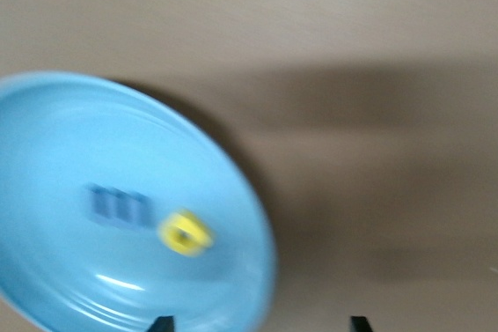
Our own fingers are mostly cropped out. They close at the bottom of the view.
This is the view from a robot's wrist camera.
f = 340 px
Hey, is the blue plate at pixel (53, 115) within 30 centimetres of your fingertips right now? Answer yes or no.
yes
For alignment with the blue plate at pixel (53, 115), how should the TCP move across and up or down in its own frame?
left 11.6 centimetres, up 10.5 centimetres
